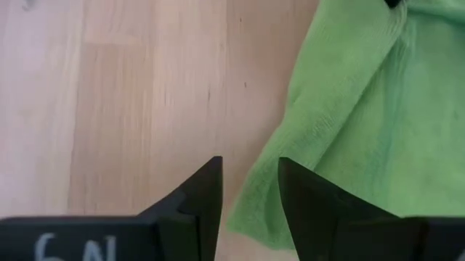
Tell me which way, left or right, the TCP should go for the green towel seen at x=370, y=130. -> Easy: right.
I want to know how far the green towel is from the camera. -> Close to 15.5 centimeters.
